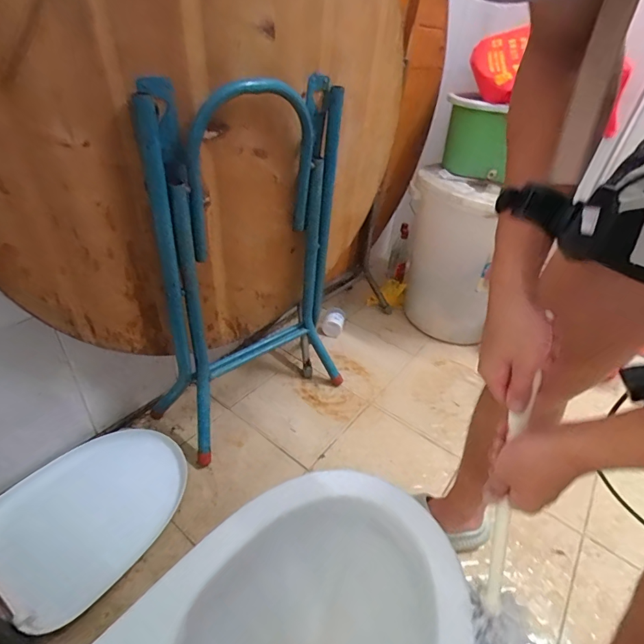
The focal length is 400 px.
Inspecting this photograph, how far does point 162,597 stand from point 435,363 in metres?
1.213

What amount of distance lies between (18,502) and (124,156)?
805 millimetres

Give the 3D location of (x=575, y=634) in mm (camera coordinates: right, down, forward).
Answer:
(528, 651, 830)

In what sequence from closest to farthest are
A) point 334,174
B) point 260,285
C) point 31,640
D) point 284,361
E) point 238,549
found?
point 238,549, point 31,640, point 334,174, point 260,285, point 284,361

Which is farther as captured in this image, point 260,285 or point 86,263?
point 260,285

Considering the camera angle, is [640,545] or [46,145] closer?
[46,145]

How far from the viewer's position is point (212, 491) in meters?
1.000

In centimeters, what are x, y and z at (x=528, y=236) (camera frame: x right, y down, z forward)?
(20.8, -8.5, 40.1)

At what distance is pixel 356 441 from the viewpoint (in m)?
1.154

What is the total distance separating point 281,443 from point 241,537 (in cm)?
62.0

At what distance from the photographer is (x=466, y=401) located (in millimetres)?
1322

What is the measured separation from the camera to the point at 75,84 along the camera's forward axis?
53.1cm

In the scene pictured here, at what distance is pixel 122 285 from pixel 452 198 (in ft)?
3.464

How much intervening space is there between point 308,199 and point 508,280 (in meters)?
0.669

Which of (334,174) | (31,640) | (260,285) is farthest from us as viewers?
(260,285)

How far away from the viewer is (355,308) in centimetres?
171.5

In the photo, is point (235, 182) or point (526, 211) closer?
point (526, 211)

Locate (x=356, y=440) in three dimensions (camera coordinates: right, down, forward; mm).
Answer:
(102, 347, 1156)

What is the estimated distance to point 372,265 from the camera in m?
1.921

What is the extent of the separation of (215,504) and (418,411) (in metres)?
0.666

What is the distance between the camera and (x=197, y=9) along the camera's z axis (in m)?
0.594

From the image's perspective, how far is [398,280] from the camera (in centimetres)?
182.7

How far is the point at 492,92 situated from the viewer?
1.252 meters
